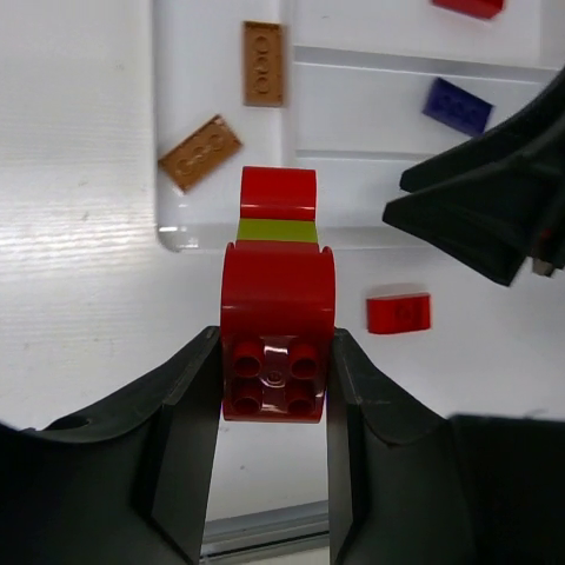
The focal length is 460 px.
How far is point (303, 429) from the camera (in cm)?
42.4
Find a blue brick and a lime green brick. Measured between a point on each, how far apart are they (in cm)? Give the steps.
Blue brick: pixel (453, 106), depth: about 41.6 cm
Lime green brick: pixel (261, 230), depth: about 18.5 cm
Offset across the image: about 21.4 cm
Depth offset = 41.6 - 18.5 = 23.1 cm
Straight-line distance = sqrt(offset across the image^2 + depth offset^2) = sqrt(21.4^2 + 23.1^2) = 31.5 cm
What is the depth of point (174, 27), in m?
0.366
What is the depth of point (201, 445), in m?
0.109
